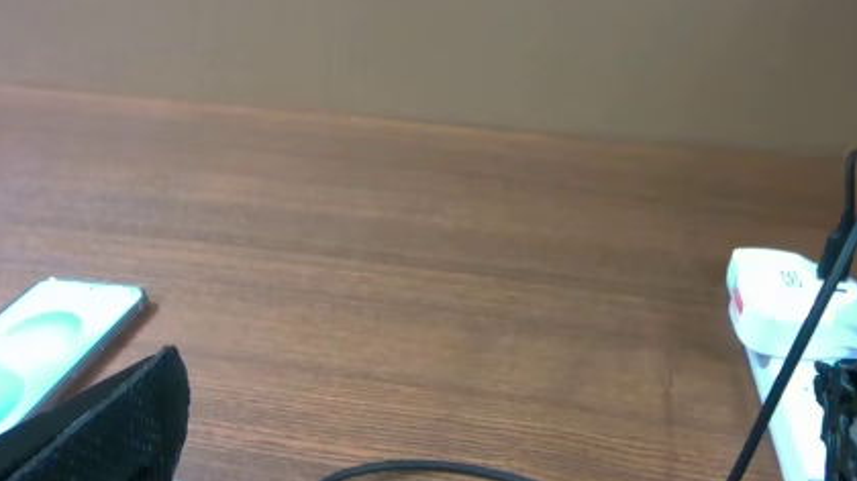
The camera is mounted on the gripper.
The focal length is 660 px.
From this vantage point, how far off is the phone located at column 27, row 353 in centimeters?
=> 33.5 centimetres
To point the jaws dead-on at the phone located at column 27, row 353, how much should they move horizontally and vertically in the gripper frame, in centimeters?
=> 24.7 centimetres left, then 16.4 centimetres down
